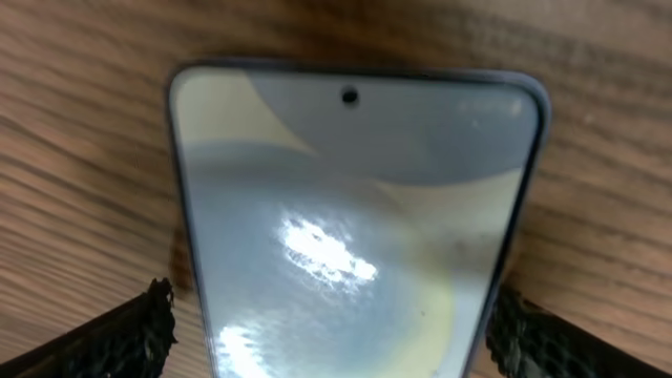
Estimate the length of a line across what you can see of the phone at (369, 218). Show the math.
Physical size ~ 7.6 cm
Endpoints: (186, 218), (516, 218)
Size in the image = 516 - 186 = 330 px
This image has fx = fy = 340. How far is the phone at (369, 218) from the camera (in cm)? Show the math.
Distance = focal length * physical size / size in the image = 340 * 7.6 / 330 = 7.8 cm
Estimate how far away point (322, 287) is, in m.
0.086
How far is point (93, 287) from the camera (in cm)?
10.3
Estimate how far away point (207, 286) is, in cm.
8.9
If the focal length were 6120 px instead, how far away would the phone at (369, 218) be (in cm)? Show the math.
Distance = focal length * physical size / size in the image = 6120 * 7.6 / 330 = 140.9 cm
